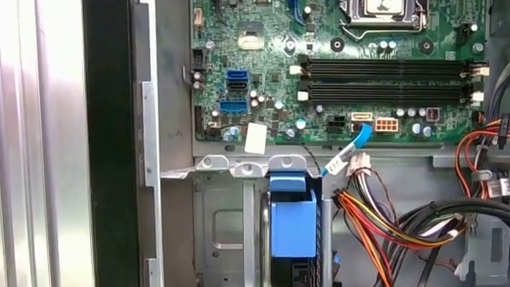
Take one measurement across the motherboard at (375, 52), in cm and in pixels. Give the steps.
True size ~ 24.3 cm
Endpoints: (191, 52), (484, 52)
Apparent size = 484 - 191 = 293 px
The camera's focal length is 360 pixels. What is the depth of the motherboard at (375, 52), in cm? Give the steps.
Distance from the camera = focal length * true size / apparent size = 360 * 24.3 / 293 = 29.9 cm
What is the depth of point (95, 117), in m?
0.147
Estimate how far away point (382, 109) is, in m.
0.302
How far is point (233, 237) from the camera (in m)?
0.326
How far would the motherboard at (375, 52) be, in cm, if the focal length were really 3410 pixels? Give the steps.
Distance from the camera = focal length * true size / apparent size = 3410 * 24.3 / 293 = 282.8 cm
